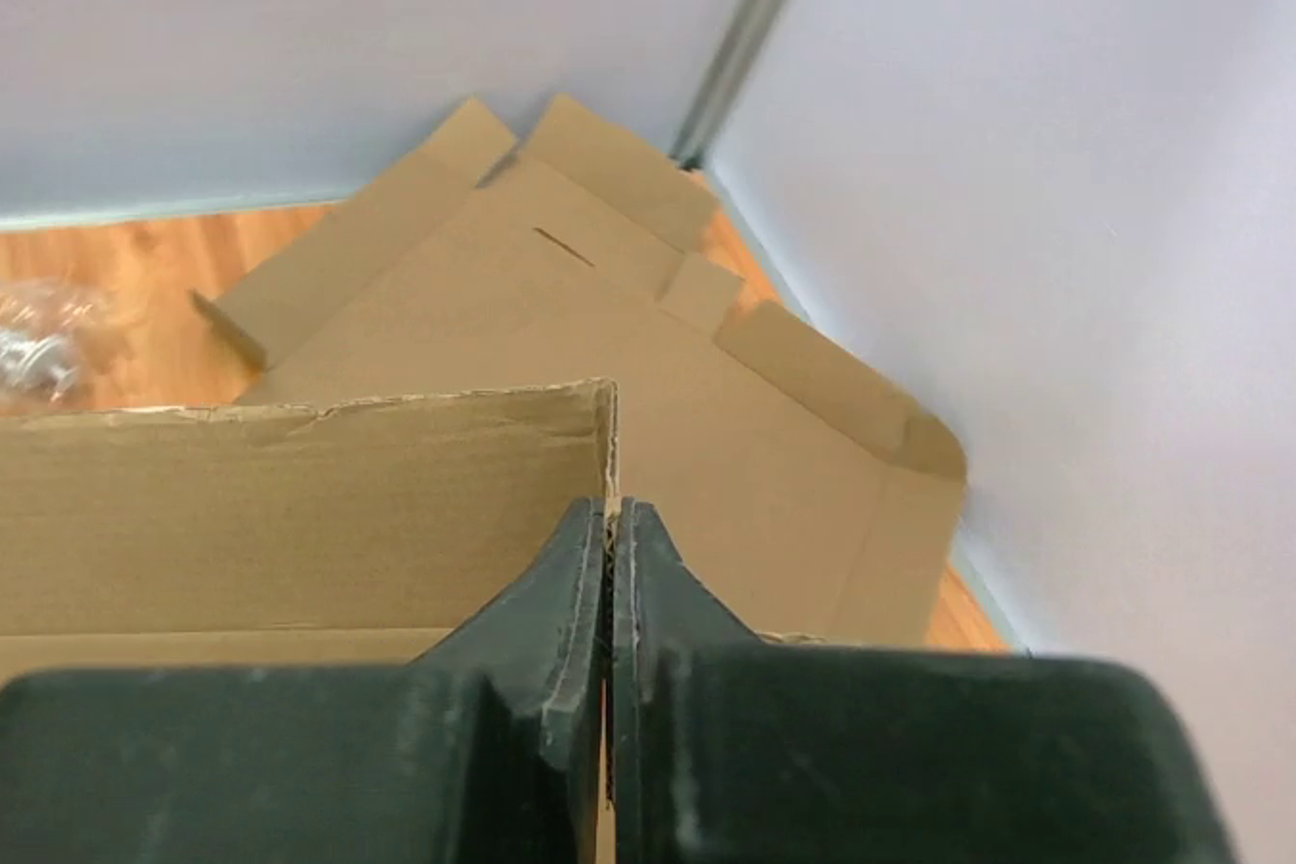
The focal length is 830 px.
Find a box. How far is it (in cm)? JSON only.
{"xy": [505, 271], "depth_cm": 66.3}
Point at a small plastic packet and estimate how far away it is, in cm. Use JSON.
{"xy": [20, 338], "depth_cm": 50.7}
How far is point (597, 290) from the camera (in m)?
0.685
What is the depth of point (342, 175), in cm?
70.8
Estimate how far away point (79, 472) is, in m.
0.172
